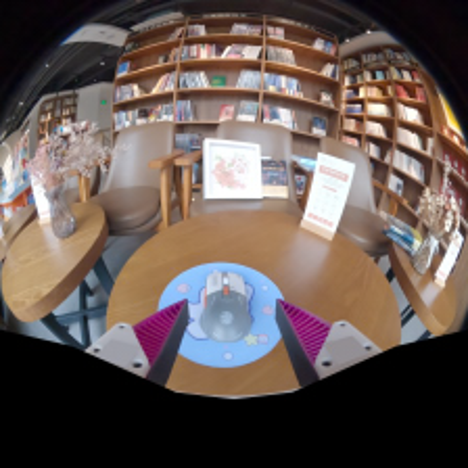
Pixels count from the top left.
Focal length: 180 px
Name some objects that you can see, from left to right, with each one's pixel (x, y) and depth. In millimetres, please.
brown leather chair: [134, 195]; 867 mm
book: [218, 80]; 1449 mm
book: [226, 113]; 1709 mm
gray computer mouse: [226, 318]; 213 mm
white picture frame: [230, 168]; 844 mm
book: [247, 111]; 1516 mm
round blue mat: [264, 295]; 295 mm
book: [272, 172]; 924 mm
brown leather chair: [276, 141]; 945 mm
book: [318, 124]; 1587 mm
white sign card: [333, 178]; 402 mm
brown leather chair: [360, 222]; 798 mm

